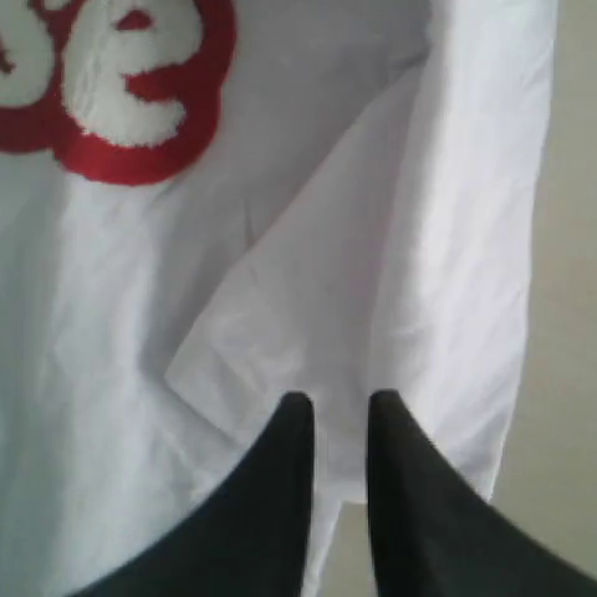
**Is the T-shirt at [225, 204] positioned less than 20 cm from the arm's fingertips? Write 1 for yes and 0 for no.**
1

